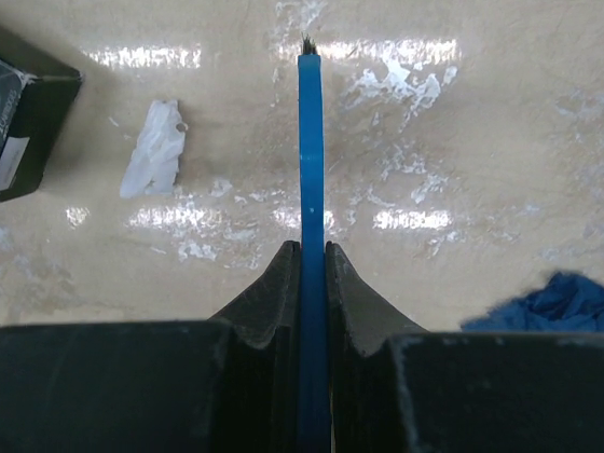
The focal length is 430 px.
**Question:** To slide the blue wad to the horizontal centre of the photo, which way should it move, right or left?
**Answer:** Left.

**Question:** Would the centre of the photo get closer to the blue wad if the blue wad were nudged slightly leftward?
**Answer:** Yes.

